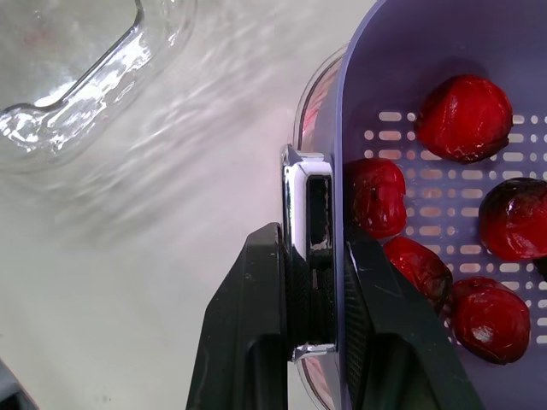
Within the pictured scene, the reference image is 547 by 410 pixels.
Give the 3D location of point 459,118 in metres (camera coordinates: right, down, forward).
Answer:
(0.067, -0.032, 0.120)

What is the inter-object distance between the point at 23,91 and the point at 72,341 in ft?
0.45

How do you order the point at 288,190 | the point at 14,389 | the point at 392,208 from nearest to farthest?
the point at 288,190
the point at 392,208
the point at 14,389

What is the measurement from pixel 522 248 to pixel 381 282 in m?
0.10

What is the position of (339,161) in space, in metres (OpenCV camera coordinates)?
(0.014, -0.010, 0.074)

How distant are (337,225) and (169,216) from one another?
0.442ft

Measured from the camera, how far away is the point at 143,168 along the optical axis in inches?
7.30

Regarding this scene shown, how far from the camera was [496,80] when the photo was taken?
131 mm

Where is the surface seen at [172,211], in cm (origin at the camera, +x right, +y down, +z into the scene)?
(-5.8, 0.3, 18.7)

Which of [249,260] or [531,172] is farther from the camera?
[531,172]

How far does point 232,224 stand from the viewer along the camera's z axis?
7.47 inches

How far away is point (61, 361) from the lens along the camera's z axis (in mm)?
179

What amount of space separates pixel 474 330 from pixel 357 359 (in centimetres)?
9.1

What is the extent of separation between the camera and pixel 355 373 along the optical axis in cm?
6.4

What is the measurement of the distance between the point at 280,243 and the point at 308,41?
15.5cm

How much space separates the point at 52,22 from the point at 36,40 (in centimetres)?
1.3

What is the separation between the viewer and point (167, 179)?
18.7 centimetres

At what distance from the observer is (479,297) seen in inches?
5.14

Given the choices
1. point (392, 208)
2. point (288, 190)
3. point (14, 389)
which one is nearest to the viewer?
point (288, 190)

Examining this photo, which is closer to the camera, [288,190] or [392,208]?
[288,190]

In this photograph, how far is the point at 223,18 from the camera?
0.19m

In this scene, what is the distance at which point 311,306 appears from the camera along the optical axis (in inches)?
2.96

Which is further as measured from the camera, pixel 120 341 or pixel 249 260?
pixel 120 341
